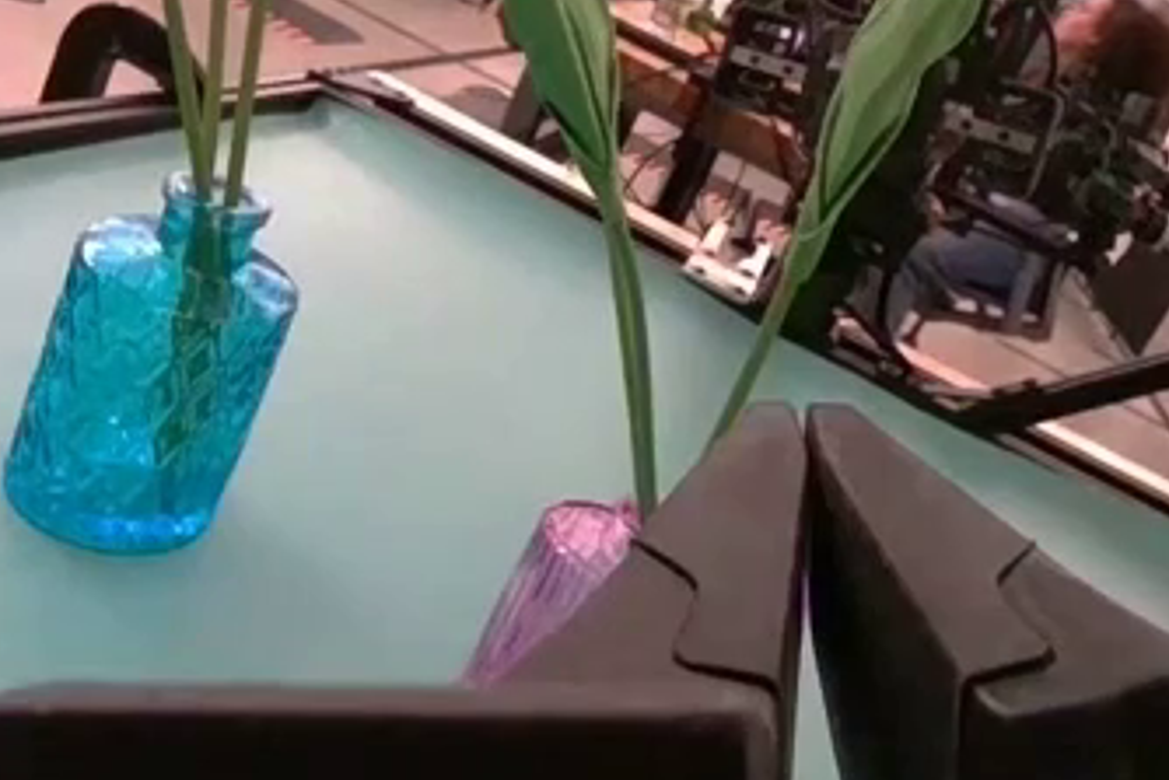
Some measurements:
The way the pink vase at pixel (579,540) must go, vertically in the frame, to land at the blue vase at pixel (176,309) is up.
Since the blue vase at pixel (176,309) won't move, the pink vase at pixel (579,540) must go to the left in the image to meet it.
